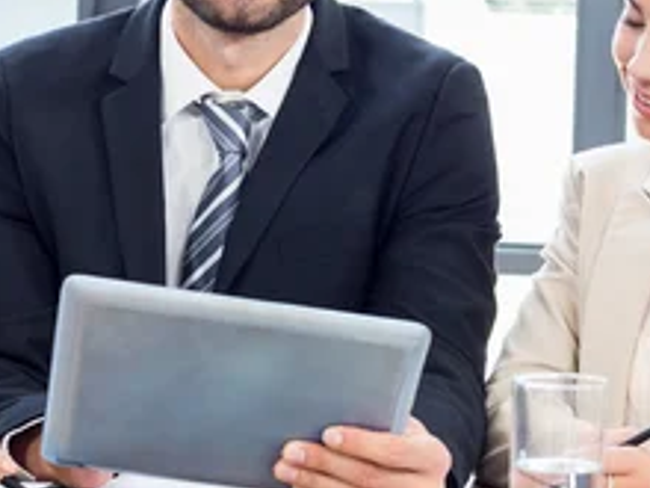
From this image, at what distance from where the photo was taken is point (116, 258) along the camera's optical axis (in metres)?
2.30

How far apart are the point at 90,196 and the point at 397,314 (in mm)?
413

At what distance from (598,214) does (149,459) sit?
3.23ft

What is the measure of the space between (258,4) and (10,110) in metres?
0.34

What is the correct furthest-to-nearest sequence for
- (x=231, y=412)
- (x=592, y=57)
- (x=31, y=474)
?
(x=592, y=57) > (x=31, y=474) > (x=231, y=412)

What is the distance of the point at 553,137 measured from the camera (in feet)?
12.6

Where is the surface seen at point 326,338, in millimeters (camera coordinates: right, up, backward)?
(2, -77, -1516)

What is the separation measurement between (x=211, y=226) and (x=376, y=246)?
21cm

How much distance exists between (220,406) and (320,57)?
89 centimetres

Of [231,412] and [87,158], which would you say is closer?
[231,412]

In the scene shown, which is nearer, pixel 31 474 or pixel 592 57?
pixel 31 474

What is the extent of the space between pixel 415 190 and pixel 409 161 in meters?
0.04

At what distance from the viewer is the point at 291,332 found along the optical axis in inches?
59.5

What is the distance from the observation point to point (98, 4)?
4040 mm

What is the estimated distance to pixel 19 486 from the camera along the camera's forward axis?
5.43ft

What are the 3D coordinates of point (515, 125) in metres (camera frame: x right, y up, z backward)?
(0.40, 0.25, -3.87)

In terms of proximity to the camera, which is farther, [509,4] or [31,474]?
[509,4]

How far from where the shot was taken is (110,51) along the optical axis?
242 cm

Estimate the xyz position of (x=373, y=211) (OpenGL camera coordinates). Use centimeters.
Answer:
(6, 4, -230)

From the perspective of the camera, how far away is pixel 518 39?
3.86 metres

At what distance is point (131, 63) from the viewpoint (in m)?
2.38

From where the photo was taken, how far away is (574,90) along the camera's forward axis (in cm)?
379

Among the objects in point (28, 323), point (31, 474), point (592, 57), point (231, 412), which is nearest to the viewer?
point (231, 412)
